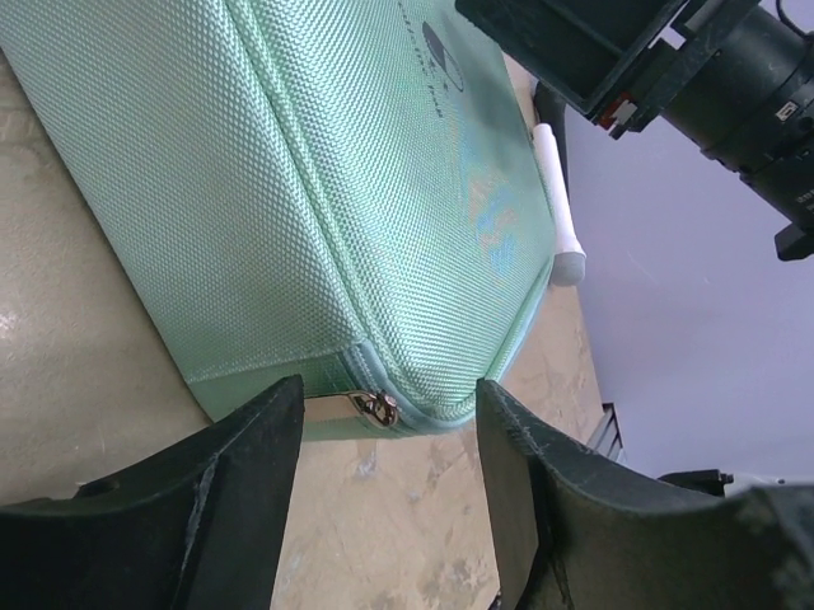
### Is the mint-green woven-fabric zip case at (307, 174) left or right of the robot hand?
Left, no doubt.

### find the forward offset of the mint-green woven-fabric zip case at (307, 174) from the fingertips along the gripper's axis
Around 1.4 inches to go.

